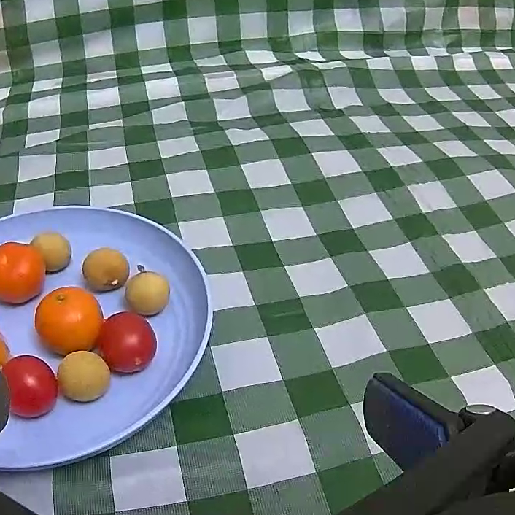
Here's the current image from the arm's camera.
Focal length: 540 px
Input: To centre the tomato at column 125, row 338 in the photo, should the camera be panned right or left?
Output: Left
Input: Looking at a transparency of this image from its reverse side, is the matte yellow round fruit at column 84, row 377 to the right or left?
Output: Right
